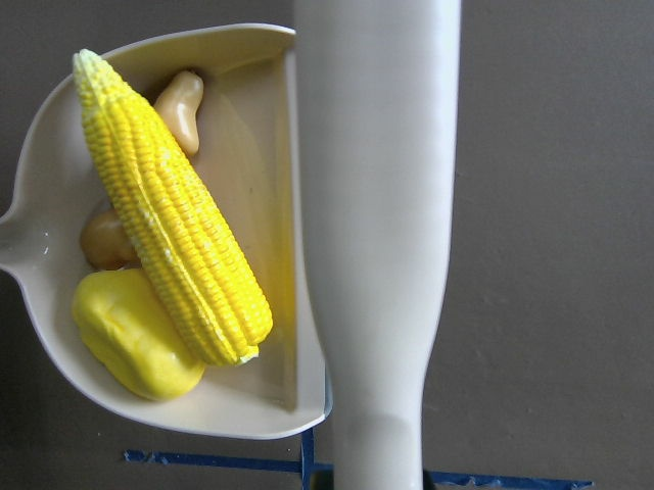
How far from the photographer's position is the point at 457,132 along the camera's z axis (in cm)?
31.3

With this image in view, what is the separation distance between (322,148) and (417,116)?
0.021 meters

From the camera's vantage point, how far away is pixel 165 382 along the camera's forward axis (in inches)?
10.32

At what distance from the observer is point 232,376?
0.290 m

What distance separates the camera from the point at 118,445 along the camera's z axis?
15.01 inches

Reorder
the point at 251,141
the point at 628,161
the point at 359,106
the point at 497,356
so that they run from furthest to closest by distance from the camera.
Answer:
1. the point at 497,356
2. the point at 628,161
3. the point at 251,141
4. the point at 359,106

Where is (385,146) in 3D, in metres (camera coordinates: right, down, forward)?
(0.012, -0.020, 0.097)

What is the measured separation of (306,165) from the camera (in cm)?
10.5

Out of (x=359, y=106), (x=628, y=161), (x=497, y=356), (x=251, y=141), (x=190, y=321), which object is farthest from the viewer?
(x=497, y=356)

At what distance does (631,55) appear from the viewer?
11.53 inches

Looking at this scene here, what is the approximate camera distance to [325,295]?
0.104 m

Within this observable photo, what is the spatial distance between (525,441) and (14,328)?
1.324 ft

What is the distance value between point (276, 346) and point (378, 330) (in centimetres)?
19.8

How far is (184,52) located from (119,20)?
98mm

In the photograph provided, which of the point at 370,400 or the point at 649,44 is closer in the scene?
the point at 370,400

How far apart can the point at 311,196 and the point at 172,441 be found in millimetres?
339

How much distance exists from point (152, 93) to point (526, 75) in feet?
0.769

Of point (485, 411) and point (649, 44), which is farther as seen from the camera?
point (485, 411)

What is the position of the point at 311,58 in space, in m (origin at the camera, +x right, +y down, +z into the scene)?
(-0.003, -0.039, 0.100)

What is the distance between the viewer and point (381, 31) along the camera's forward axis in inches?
3.75

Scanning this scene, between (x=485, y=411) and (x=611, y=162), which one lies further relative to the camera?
(x=485, y=411)

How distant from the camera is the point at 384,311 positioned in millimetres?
100

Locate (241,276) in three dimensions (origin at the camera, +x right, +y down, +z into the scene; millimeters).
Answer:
(-47, 18, 260)
